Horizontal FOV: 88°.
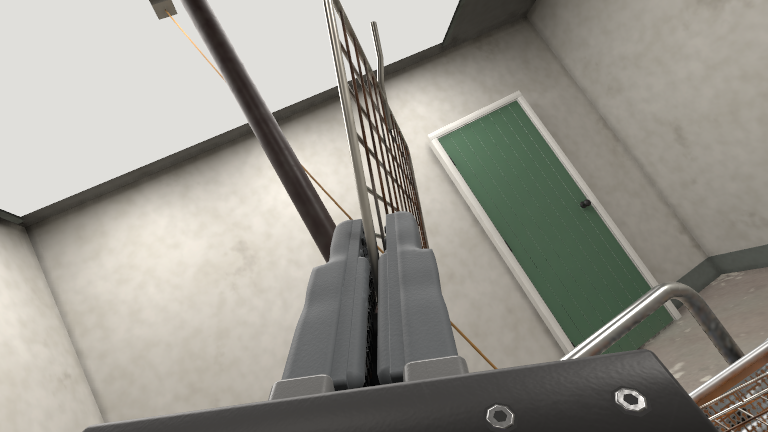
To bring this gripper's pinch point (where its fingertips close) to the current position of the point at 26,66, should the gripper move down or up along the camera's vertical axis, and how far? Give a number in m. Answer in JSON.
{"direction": "up", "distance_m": 0.611}

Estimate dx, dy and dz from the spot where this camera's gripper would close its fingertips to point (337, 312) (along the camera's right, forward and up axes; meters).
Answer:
(-0.010, -0.054, -0.012)

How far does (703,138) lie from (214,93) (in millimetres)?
3264

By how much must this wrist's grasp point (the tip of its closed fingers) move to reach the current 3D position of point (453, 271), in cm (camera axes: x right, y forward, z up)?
(49.4, 267.9, -38.1)

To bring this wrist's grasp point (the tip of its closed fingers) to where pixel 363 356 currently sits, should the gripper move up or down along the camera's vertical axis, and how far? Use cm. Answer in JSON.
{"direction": "down", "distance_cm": 1.9}

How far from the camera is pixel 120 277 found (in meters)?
2.50

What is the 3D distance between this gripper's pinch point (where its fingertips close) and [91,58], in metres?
2.13

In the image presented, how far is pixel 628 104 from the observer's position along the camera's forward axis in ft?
10.40

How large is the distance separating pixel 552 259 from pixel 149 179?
2.85 metres

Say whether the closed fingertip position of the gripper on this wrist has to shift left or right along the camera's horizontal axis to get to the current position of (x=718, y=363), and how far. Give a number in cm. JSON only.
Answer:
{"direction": "right", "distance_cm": 176.3}

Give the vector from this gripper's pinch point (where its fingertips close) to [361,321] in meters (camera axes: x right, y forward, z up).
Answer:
(-0.004, -0.056, -0.013)

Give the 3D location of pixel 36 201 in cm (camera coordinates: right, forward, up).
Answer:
(-202.9, 233.4, 8.5)

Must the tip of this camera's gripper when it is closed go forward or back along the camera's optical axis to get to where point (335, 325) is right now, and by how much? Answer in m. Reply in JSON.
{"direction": "back", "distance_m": 0.059}

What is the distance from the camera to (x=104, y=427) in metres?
0.07

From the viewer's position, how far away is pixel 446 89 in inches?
128.89

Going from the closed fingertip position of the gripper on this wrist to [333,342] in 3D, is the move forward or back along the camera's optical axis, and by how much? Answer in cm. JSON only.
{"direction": "back", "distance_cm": 6.4}

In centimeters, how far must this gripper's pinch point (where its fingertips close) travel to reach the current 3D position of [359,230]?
1.8

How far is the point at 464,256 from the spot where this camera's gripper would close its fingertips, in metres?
2.80

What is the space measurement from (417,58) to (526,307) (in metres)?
2.11

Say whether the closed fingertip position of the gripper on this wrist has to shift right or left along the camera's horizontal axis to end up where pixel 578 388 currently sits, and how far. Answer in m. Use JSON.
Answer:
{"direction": "right", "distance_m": 0.029}
